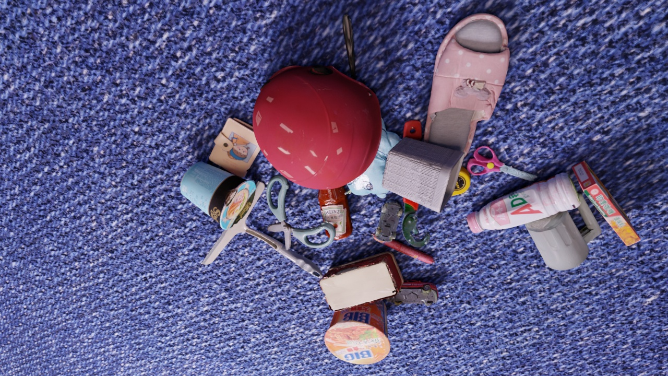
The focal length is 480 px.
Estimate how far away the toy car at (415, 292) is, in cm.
108.1
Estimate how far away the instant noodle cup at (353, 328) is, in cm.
112.4
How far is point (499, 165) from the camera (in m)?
0.875
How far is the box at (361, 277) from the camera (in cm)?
104.9
